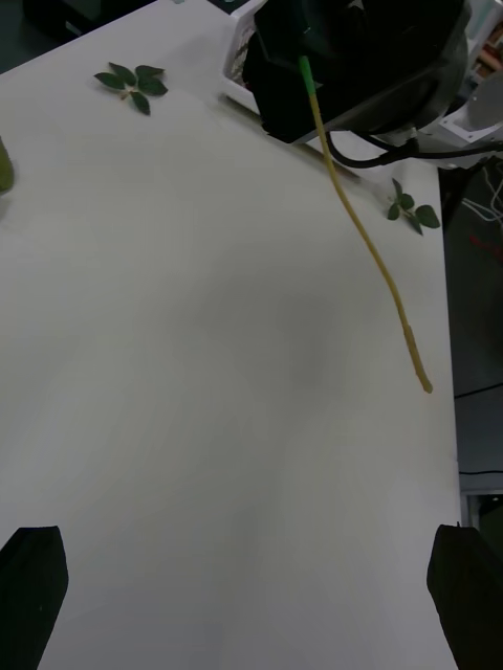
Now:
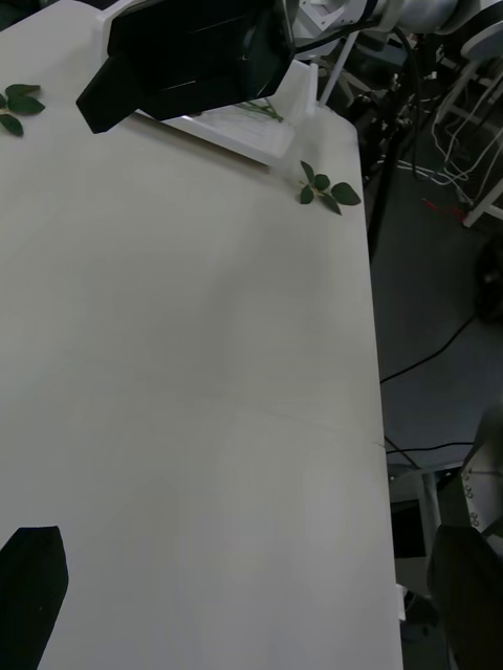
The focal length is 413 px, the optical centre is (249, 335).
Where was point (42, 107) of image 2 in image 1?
[165, 90]
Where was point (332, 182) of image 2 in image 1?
[417, 203]
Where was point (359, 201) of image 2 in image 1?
[439, 225]
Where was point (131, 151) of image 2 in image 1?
[241, 144]
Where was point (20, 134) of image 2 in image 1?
[147, 113]
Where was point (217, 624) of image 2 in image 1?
[314, 592]
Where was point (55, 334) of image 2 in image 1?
[179, 303]
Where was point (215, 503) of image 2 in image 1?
[313, 483]
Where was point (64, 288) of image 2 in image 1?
[186, 262]
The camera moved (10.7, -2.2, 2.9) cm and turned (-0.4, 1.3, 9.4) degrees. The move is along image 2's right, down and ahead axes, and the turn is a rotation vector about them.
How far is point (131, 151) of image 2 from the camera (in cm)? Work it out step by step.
Same point in image 1: (241, 144)
Lens distortion: small
Corrected for the turn = (241, 144) rotated by (0.4, -1.3, -9.4) degrees = (200, 145)
Shift in x = 200 - 131 = 69 px
Pixels from centre = 200 - 249 = -49 px
Depth = (focal length * move right - pixels from centre * move ahead) / shift = (413 * 10.7 - (-49) * 2.9) / 69 = (4419.1 - (-142.1)) / 69 = 4561.2 / 69 = 66.1 cm
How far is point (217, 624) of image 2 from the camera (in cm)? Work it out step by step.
Same point in image 1: (314, 592)
Lens distortion: too large to triangulate
Depth by eye ≈ 31.8 cm
